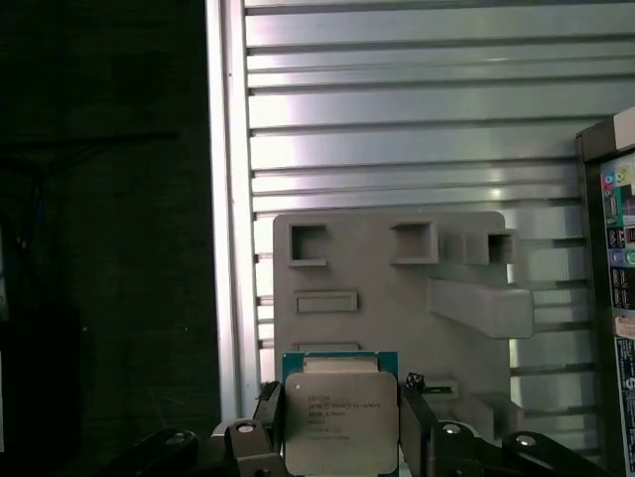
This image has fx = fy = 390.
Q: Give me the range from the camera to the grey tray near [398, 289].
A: approximately 364 millimetres
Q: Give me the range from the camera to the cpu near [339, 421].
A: approximately 148 millimetres
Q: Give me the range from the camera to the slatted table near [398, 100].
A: approximately 377 millimetres
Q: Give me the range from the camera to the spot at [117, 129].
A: approximately 1209 millimetres
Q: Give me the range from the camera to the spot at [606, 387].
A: approximately 354 millimetres
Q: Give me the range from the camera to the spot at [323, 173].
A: approximately 375 millimetres
